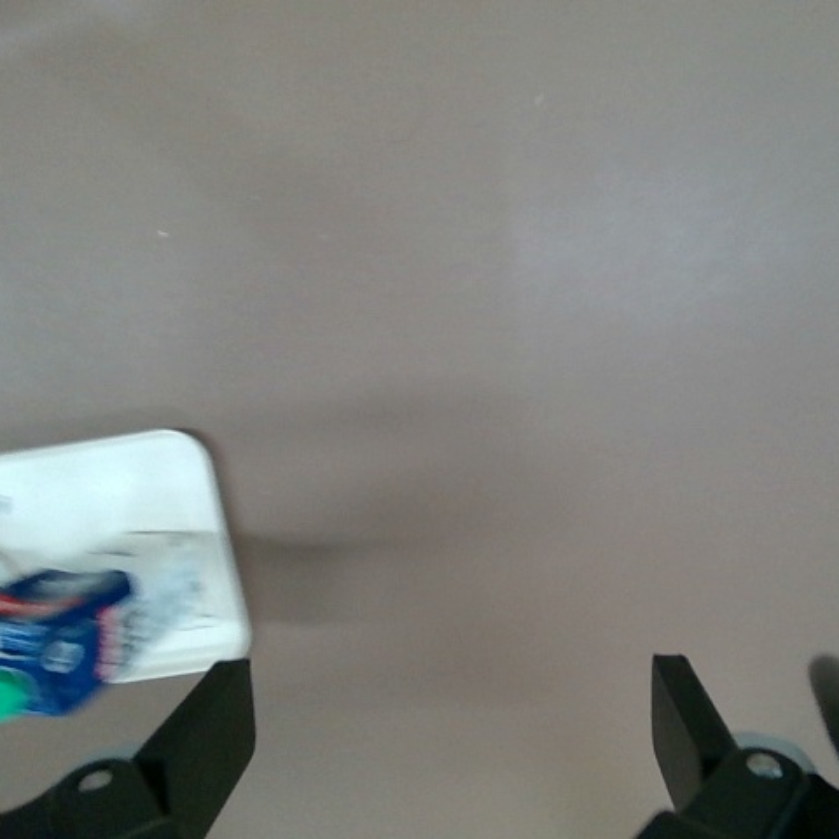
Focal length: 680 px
The milk located at (35, 645) lies ahead of the gripper tips, along the gripper axis, by 222 mm.
With respect to the gripper tips, the lateral displacement of the milk located at (35, 645) is 258 mm to the left.
